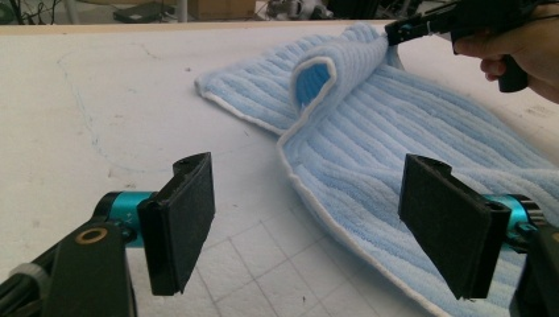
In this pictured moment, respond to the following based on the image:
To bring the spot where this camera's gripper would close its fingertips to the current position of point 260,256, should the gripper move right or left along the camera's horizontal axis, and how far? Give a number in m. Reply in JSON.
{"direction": "left", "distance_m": 0.019}

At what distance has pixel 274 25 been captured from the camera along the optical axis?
1.358 ft

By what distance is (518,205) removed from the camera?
0.070m

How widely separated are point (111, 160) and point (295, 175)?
0.358 ft

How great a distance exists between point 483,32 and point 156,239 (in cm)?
32.7

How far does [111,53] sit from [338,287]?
0.269 m

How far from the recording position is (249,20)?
7.990ft

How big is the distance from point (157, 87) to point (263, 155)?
0.109 meters

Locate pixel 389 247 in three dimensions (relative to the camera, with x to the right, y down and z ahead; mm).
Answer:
(59, 48, 154)

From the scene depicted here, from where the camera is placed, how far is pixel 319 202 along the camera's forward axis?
0.165 meters

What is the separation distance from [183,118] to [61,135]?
74 mm

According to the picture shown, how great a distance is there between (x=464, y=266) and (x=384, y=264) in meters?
0.080

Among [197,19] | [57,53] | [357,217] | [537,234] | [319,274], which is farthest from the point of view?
[197,19]

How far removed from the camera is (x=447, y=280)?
76 mm

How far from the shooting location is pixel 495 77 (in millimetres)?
295

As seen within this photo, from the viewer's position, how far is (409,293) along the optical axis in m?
0.137

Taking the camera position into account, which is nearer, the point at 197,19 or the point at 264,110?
the point at 264,110

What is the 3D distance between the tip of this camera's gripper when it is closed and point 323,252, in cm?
5.5

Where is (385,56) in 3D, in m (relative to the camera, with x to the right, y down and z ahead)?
(0.116, -0.112, 0.313)

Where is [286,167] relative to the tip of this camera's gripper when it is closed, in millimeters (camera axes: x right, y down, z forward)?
(-5, -2, 70)

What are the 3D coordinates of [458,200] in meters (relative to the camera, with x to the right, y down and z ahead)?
(0.046, 0.011, 0.073)

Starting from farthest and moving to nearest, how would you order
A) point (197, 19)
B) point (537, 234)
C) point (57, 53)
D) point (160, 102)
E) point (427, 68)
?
point (197, 19) > point (427, 68) > point (57, 53) > point (160, 102) > point (537, 234)

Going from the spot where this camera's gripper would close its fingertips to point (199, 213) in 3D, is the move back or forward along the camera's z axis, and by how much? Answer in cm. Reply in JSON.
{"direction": "back", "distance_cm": 2.5}

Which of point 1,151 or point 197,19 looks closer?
point 1,151

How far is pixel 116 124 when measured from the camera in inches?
7.43

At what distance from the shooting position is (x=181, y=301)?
11.7 centimetres

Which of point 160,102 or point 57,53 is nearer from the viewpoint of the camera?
point 160,102
